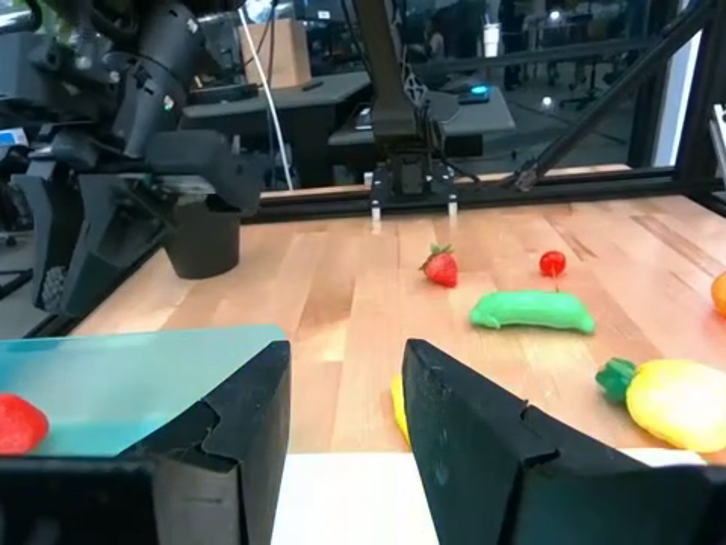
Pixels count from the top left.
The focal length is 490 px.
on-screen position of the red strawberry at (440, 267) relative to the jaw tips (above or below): Above
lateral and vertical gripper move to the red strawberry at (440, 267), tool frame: Right: 12.5 centimeters, down: 10.4 centimeters
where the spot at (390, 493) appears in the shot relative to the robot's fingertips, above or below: Below
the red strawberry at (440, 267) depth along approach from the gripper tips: 37.4 centimeters
